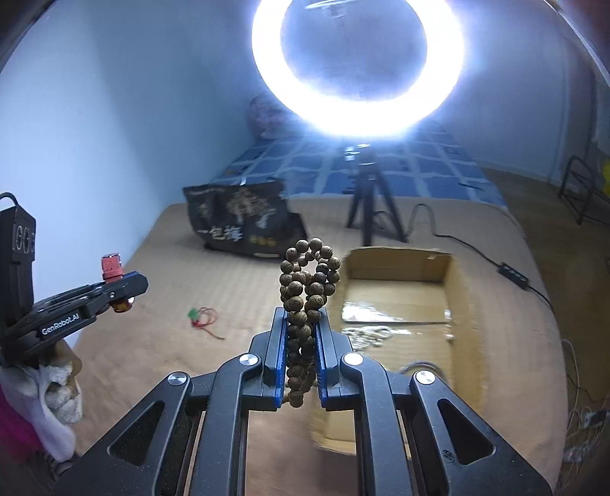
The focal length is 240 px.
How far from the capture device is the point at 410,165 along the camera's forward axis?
2.155ft

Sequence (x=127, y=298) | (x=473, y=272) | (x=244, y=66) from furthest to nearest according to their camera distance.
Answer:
(x=244, y=66) > (x=473, y=272) > (x=127, y=298)

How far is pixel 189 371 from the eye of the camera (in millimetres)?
291

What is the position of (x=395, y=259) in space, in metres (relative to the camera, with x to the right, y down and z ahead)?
(0.137, 0.008, 0.321)

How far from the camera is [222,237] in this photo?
44.6 centimetres

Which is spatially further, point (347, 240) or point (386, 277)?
point (347, 240)

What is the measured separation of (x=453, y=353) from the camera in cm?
23.5

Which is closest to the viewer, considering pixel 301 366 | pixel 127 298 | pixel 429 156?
pixel 301 366

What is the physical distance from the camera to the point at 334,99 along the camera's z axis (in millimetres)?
252

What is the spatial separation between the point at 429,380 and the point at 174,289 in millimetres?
466

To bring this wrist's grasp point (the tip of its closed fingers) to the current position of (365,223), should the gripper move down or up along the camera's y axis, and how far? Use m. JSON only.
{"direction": "up", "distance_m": 0.082}

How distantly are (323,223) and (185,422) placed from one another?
46.0 cm

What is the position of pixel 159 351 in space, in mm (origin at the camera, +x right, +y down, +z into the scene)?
(-239, 165, 321)

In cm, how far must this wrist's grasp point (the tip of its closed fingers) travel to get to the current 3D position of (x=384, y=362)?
19.1

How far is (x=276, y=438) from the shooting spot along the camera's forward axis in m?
0.212

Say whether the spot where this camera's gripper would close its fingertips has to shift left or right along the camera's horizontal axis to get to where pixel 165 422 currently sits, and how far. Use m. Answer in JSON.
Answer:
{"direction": "left", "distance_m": 0.038}

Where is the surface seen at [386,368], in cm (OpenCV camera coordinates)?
(10.5, 14.0, 25.0)

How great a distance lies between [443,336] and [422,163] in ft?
1.984

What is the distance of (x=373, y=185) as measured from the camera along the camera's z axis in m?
0.319

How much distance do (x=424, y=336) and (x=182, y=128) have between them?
0.885m

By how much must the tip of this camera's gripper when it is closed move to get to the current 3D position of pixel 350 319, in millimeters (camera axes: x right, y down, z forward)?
(68, 53, 179)

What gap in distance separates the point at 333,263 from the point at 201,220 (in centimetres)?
40.1

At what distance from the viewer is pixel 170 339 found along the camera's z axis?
33.6 cm

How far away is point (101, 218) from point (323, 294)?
0.627m

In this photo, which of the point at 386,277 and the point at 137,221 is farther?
the point at 137,221

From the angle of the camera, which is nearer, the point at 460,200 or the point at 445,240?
the point at 445,240

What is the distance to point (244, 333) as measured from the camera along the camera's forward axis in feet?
1.080
